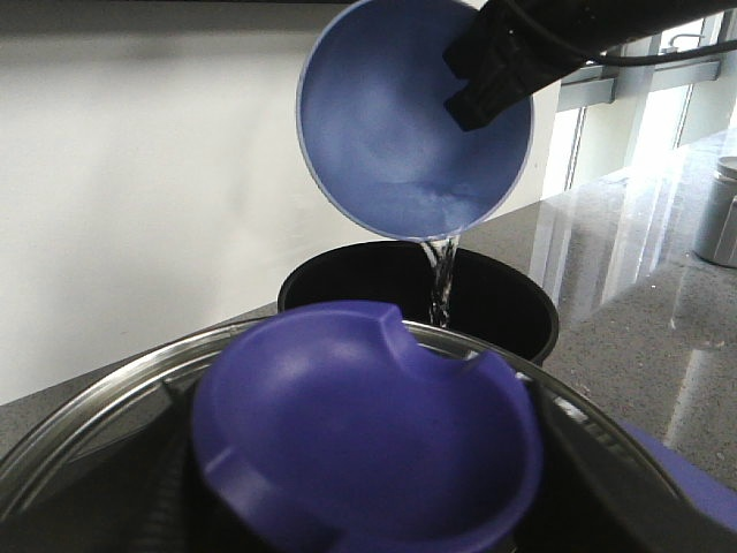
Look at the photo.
> What depth would a depth sensor at the camera report for point 627,424?
[A] 47 inches [B] 29 inches [C] 18 inches
[C]
> Can you estimate how far point 197,280 is from point 428,445?
[A] 19 inches [B] 10 inches [C] 73 inches [D] 37 inches
[A]
> am i right that point 659,275 is further from camera than point 197,280
[A] No [B] Yes
[B]
> What's the range from the camera to point 122,89?
[A] 8 inches [B] 17 inches [C] 25 inches [D] 12 inches
[B]
> Using depth, how far is point 241,111 from point 659,275?
[A] 21 inches [B] 45 inches [C] 10 inches
[A]
